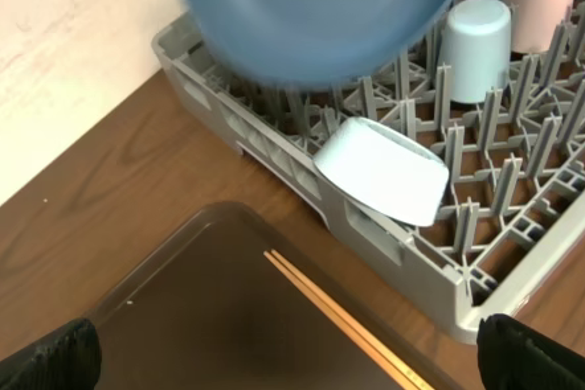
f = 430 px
Q: is it lined up with the light blue bowl located at (310, 13) within 1 in or not
Return a boolean.
A: False
Q: How close are the fingertips to the cup located at (478, 28), distance-wise, in inches?
A: The cup located at (478, 28) is 15.3 in away.
